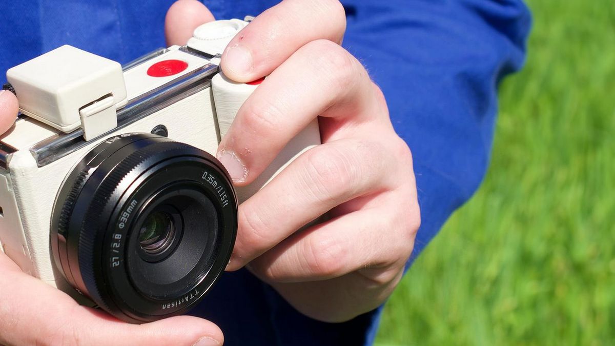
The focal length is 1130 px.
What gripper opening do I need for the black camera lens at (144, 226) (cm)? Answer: Approx. 5.9 centimeters
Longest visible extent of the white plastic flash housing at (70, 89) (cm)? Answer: Approx. 3.7 centimeters
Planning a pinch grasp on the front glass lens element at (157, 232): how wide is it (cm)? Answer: Approx. 1.5 centimeters
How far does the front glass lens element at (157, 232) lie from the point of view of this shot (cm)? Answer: Approx. 38.0 centimeters
